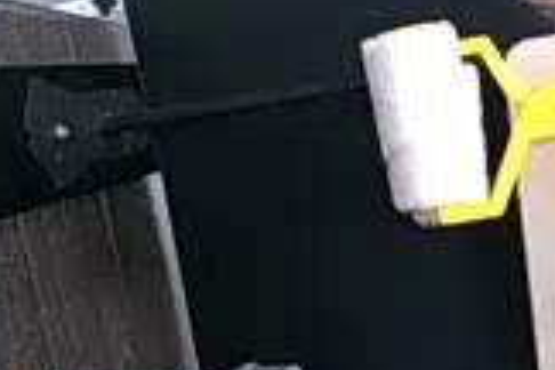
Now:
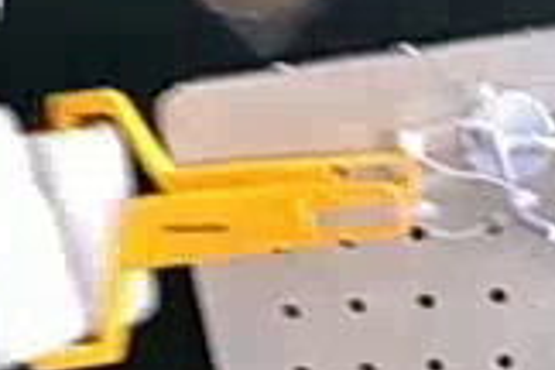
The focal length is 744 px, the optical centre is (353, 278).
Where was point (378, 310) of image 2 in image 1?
out of view
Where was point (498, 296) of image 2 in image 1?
out of view
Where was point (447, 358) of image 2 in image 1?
out of view
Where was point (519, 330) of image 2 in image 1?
out of view
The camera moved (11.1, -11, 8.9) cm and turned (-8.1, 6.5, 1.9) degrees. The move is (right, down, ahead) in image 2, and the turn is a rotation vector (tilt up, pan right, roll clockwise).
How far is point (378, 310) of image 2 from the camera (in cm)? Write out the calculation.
Same point in image 1: out of view, so can't triangulate
Depth by eye ≈ 30.9 cm
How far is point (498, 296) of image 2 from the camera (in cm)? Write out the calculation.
Same point in image 1: out of view, so can't triangulate
Depth by eye ≈ 30.0 cm
